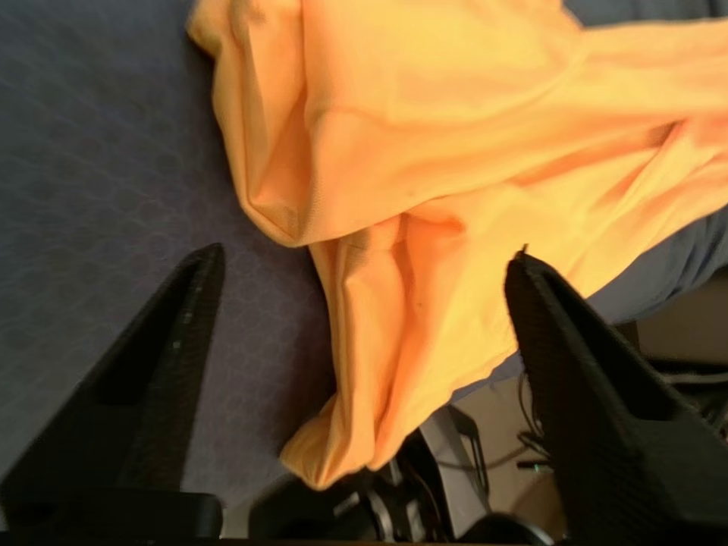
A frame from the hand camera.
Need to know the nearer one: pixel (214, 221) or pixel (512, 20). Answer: pixel (214, 221)
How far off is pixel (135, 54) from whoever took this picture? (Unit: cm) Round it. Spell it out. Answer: thirteen centimetres
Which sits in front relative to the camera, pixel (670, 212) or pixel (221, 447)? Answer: pixel (221, 447)
